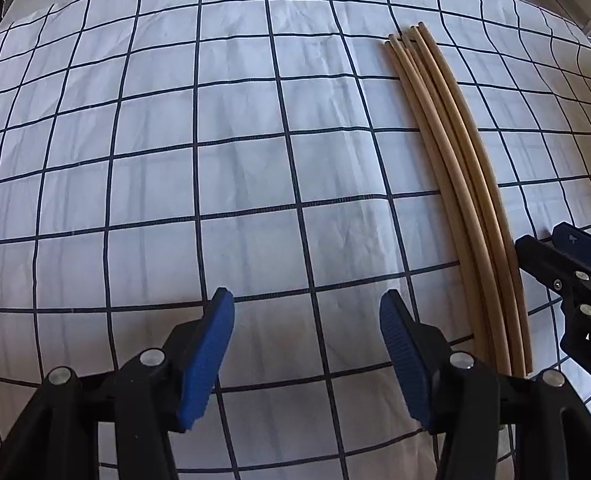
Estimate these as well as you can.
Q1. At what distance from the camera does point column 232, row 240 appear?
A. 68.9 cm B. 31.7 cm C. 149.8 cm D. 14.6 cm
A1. D

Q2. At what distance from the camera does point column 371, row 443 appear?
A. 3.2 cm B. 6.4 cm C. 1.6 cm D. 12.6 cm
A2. D

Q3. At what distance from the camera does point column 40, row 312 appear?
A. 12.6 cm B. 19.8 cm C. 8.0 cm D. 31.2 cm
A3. A

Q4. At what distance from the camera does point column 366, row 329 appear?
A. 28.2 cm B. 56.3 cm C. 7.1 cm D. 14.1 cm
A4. D

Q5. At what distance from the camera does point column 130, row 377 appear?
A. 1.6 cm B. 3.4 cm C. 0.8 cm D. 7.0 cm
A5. D

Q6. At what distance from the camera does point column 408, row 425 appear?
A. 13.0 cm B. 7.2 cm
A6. A

